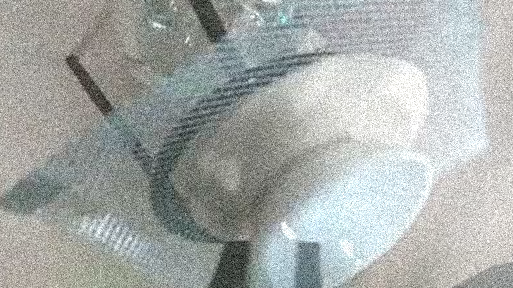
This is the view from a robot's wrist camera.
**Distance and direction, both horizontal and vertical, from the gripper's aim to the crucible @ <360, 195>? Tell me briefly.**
I'd say 25 mm right and 25 mm up.

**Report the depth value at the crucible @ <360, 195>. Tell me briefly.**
The camera is 147 mm from the crucible @ <360, 195>.

